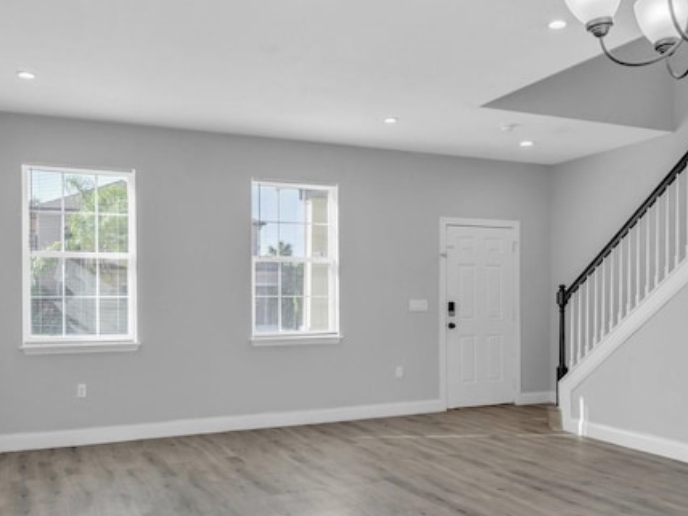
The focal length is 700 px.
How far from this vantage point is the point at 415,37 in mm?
4048

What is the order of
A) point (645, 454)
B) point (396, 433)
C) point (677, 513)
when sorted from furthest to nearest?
point (396, 433)
point (645, 454)
point (677, 513)

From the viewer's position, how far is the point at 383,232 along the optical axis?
7054mm

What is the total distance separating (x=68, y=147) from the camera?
5.98 metres

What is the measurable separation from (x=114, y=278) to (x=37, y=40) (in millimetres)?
2400

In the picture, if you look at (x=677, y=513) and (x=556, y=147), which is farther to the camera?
(x=556, y=147)

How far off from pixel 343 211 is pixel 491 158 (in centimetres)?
181

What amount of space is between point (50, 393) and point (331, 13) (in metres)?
3.92

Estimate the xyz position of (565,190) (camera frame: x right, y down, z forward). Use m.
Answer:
(2.46, -0.75, 7.66)

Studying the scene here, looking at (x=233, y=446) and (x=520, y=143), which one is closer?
(x=233, y=446)

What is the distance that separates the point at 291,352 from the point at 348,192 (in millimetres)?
1666

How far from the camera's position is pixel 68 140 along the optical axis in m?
5.99

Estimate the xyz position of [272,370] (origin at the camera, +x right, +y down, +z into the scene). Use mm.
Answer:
(-665, 1056, 6505)

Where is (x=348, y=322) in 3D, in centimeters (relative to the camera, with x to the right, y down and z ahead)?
(4, 64, 685)

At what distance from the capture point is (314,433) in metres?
6.15

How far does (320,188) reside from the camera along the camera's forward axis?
6.88 metres

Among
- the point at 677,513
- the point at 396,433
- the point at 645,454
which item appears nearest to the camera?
the point at 677,513

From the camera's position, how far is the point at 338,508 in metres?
3.93

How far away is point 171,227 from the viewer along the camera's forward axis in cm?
623

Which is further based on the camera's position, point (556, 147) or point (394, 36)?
point (556, 147)

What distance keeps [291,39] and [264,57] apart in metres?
0.36

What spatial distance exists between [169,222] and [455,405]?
3482 mm

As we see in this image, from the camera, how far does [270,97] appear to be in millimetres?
5262
